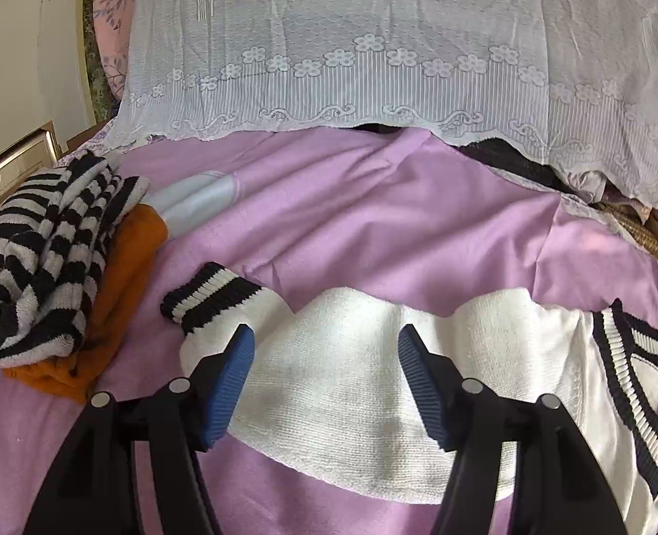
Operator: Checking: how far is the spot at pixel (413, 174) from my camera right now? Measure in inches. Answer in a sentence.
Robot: The distance from the camera to the spot at pixel (413, 174) is 13.4 inches.
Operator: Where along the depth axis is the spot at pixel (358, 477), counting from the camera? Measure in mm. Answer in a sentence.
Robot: Along the camera's viewing axis, the spot at pixel (358, 477) is 113 millimetres out.
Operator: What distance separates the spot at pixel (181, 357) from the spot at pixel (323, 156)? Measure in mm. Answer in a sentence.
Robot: Taking depth into account, the spot at pixel (181, 357) and the spot at pixel (323, 156) are 300 millimetres apart.
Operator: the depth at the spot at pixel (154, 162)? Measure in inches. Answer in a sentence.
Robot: The z-distance from the camera to the spot at pixel (154, 162) is 15.6 inches.
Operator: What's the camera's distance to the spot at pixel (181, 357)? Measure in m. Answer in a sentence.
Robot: The camera is separated from the spot at pixel (181, 357) by 0.150 metres.
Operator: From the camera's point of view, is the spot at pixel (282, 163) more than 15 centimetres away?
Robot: yes
